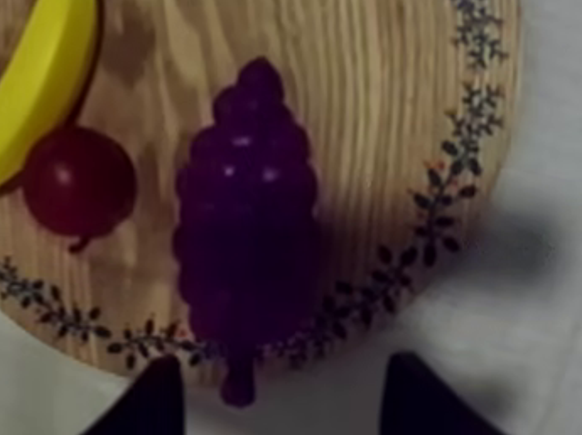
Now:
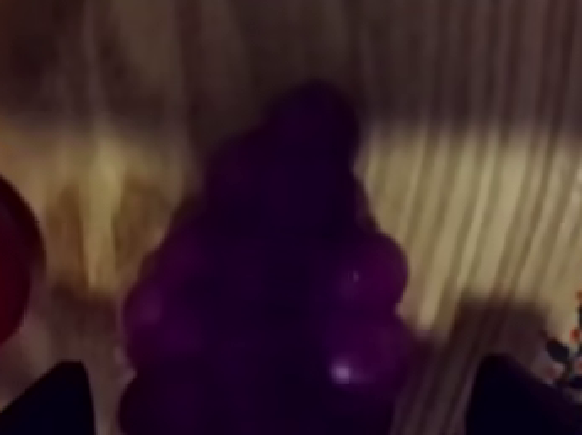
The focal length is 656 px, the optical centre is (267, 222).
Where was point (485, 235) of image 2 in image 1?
[365, 137]
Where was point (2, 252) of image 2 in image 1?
[115, 161]
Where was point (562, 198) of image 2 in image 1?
[402, 109]
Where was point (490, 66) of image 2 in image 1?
[350, 48]
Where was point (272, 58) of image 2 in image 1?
[245, 61]
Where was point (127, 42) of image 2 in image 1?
[177, 62]
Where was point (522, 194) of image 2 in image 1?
[380, 112]
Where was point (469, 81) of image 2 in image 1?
[341, 57]
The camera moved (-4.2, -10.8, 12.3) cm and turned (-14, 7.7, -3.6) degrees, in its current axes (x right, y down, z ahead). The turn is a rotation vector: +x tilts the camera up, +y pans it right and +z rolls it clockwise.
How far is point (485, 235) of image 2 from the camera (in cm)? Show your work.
In image 1: (365, 137)
Lens distortion: too large to triangulate
Depth by eye ≈ 15.0 cm
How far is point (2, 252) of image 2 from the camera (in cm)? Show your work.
In image 1: (115, 161)
Lens distortion: too large to triangulate
Depth by eye ≈ 14.1 cm
